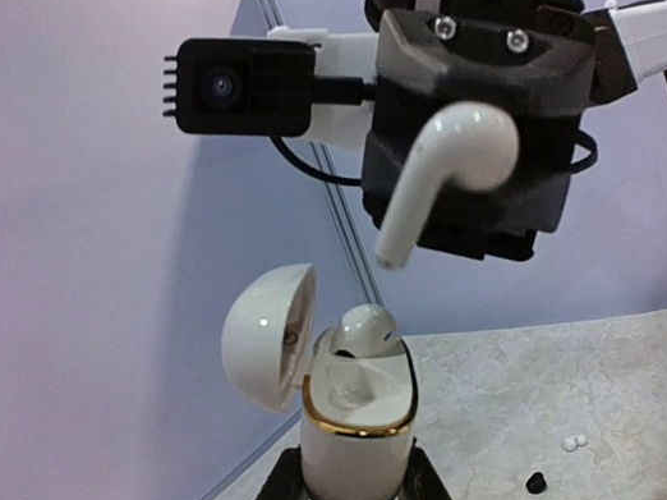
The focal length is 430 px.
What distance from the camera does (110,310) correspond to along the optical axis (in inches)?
22.12

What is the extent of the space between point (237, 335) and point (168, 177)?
0.662 m

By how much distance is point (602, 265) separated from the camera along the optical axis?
2.280 feet

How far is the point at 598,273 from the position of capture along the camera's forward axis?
704 mm

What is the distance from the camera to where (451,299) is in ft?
2.988

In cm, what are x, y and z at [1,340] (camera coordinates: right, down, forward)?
(-42.0, 11.5, 43.4)

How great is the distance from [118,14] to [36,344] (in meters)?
0.545

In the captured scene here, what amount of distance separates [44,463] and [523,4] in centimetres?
65.6

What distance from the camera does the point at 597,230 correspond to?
26.86 inches

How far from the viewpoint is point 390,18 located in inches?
4.40

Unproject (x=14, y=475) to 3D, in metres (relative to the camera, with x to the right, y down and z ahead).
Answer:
(-0.411, 0.287, 0.404)

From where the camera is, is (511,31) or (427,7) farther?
(427,7)

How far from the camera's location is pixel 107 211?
58.1 cm

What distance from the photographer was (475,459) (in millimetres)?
486

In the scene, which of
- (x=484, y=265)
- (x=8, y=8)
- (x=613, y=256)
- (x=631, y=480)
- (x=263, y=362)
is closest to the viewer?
(x=263, y=362)

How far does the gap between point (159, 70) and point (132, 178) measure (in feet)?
0.684

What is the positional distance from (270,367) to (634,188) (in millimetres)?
769

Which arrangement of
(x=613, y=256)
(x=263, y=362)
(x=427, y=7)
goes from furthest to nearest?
(x=613, y=256)
(x=427, y=7)
(x=263, y=362)

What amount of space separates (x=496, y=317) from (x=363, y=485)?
0.862 metres

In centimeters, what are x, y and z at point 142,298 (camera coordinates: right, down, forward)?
(-28.5, 7.3, 60.6)

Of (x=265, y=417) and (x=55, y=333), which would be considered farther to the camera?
(x=265, y=417)

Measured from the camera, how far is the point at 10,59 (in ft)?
1.535

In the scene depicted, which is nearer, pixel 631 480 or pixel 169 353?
pixel 631 480
